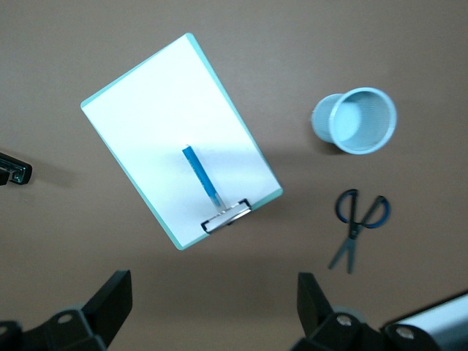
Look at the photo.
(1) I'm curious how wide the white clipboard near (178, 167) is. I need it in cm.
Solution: Side to side, the width of the white clipboard near (178, 167) is about 22.0 centimetres.
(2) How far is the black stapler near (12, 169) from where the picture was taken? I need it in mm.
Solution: The black stapler near (12, 169) lies at roughly 480 millimetres from the camera.
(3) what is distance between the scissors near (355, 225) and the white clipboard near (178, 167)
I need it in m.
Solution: Taking depth into account, the scissors near (355, 225) and the white clipboard near (178, 167) are 0.335 metres apart.
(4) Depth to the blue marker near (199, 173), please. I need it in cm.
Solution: In camera coordinates, the blue marker near (199, 173) has a depth of 48.1 centimetres.
